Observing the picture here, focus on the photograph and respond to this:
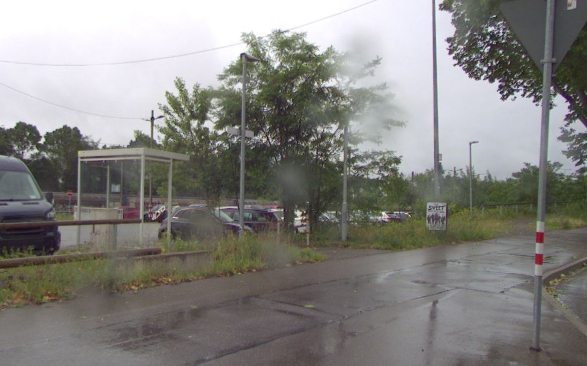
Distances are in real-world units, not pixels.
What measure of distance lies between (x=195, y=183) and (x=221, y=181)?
2149mm

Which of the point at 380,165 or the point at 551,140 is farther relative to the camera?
the point at 380,165

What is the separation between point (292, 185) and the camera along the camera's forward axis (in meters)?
18.0

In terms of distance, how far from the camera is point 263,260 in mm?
9951

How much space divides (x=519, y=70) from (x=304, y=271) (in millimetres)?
37482

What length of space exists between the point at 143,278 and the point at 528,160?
57.8 metres

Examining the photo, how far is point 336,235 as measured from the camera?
54.3ft

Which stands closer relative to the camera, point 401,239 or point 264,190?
point 401,239

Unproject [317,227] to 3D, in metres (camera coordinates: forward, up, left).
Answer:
(18.25, -1.46, -0.77)

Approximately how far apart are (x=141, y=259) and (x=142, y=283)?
29.3 inches

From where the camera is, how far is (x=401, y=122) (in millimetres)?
19668

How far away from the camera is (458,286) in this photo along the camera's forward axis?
339 inches

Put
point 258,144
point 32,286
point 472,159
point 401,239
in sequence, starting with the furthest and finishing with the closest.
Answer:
point 472,159
point 258,144
point 401,239
point 32,286

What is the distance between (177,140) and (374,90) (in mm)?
6186

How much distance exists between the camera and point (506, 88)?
4038cm

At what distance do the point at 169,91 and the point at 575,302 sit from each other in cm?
1293

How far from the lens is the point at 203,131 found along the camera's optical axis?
628 inches

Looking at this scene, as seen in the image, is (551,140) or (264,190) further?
(264,190)

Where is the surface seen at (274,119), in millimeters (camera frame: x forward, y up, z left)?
(17462, 1977, 648)

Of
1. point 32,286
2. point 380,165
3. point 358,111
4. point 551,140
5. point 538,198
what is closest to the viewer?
point 551,140

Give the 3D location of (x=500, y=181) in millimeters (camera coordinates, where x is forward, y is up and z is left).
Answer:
(51024, 108, -18289)

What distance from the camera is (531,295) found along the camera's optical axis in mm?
8222

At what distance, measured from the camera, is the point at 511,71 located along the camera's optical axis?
40.6 meters
